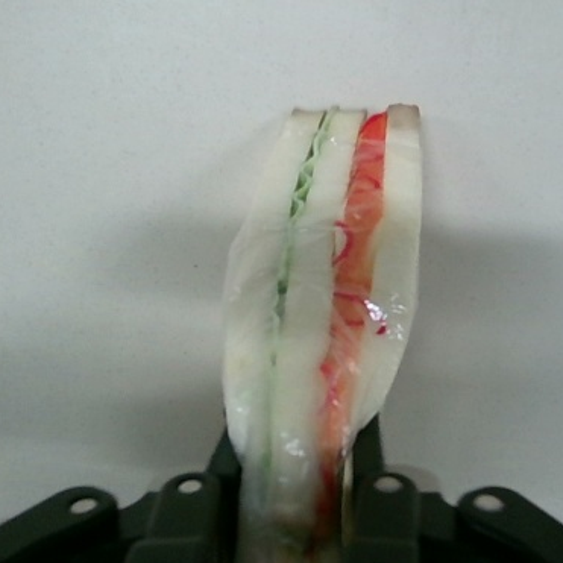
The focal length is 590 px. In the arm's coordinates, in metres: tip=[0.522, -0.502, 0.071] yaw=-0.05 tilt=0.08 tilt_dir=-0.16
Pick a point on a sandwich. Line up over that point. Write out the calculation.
Sandwich: at (328, 317)
Spot straight below the gripper: (309, 439)
Gap right in the picture ≈ 0.005 m
Gap up in the picture ≈ 0.041 m
Picture right, in the arm's axes = (cos(yaw), sin(yaw)) = (cos(-0.05), sin(-0.05)) = (0.999, -0.050)
Picture up, in the arm's axes = (-sin(yaw), cos(yaw)) = (0.050, 0.999)
Move = gap right × picture right + gap up × picture up = 0.005 × (0.999, -0.050) + 0.041 × (0.050, 0.999) = (0.007, 0.041) m
New position = tip + move = (0.522, -0.502) + (0.007, 0.041) = (0.529, -0.461) m
Distance to move = √(0.007² + 0.041²) = 0.042 m
Lined up to begin with (within 0.02 m)? 0.042 ≥ 0.02, so no
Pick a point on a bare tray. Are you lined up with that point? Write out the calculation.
Bare tray: at (44, 182)
Spot straight below the gripper: (309, 439)
Gap right in the picture ≈ -0.092 m
Gap up in the picture ≈ 0.069 m
Picture right, in the arm's axes = (cos(yaw), sin(yaw)) = (cos(-0.05), sin(-0.05)) = (0.999, -0.050)
Picture up, in the arm's axes = (-sin(yaw), cos(yaw)) = (0.050, 0.999)
Move = gap right × picture right + gap up × picture up = -0.092 × (0.999, -0.050) + 0.069 × (0.050, 0.999) = (-0.088, 0.074) m
New position = tip + move = (0.522, -0.502) + (-0.088, 0.074) = (0.434, -0.428) m
Distance to move = √((-0.088)² + 0.074²) = 0.115 m
Lined up (within 0.02 m)? 0.115 ≥ 0.02, so no
